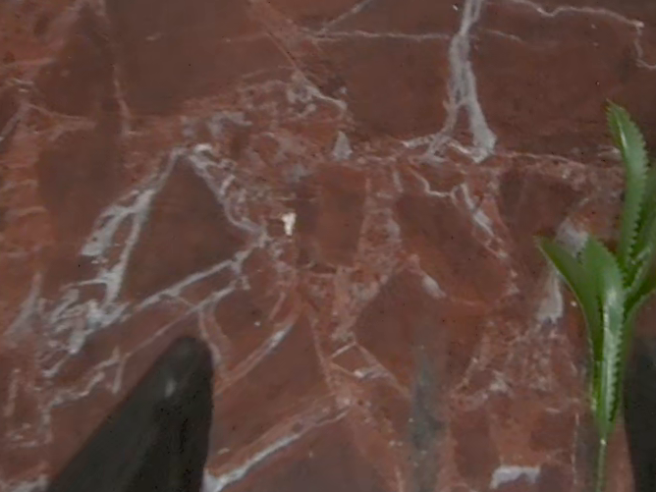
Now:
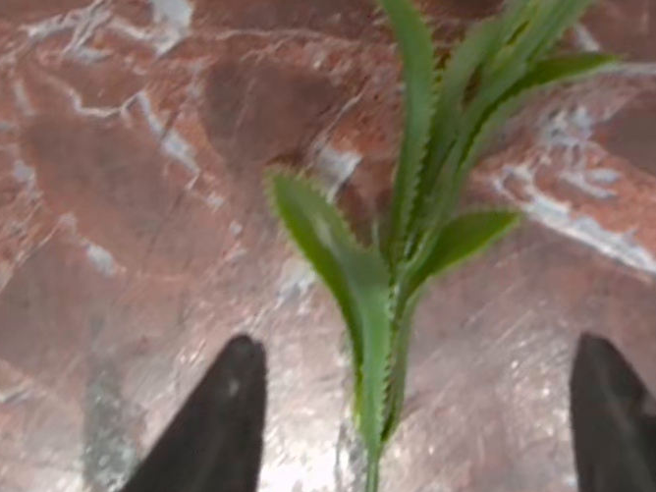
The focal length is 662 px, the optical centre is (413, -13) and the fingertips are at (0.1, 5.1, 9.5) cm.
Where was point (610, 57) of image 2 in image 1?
out of view
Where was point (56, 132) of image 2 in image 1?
[413, 203]
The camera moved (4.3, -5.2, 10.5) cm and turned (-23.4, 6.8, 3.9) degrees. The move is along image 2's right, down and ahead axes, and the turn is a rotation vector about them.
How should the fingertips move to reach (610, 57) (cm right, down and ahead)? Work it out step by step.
In image 1: out of view, so can't triangulate
Depth ≈ 12.9 cm
Right of the camera = (x − centre x) × depth ÷ focal length = (610 − 413) × 12.9 ÷ 662 = 3.8 cm
Down from the camera = (y − centre y) × depth ÷ focal length = (57 − (-13)) × 12.9 ÷ 662 = 1.4 cm
From the fingertips = (right, down, depth) − fingertips = (3.8, 1.4, 12.9) − (0.1, 5.1, 9.5) = (3.7, -3.7, 3.4) cm
Between the fingers? no
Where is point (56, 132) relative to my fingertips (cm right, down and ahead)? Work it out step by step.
In image 1: (413, 203)
Lens distortion: small
Without the rotation = (413, 203) rotated by (23.4, -6.8, -3.9) degrees = (340, -72)
Parallax in x = 340 − 56 = 284 px
Pixels from centre = 340 − 413 = -73 px
Depth = (focal length × move right − pixels from centre × move ahead) ÷ parallax = (662 × 4.3 − (-73) × 10.5) ÷ 284 = (2846.6 − (-766.5)) ÷ 284 = 3613.1 ÷ 284 = 12.7 cm
Right of the camera ≈ -6.8 cm
Down from the camera ≈ 2.6 cm
From the fingertips = (right, down, depth) − fingertips = (-6.8, 2.6, 12.7) − (0.1, 5.1, 9.5) = (-6.9, -2.5, 3.2) cm
Between the fingers? no
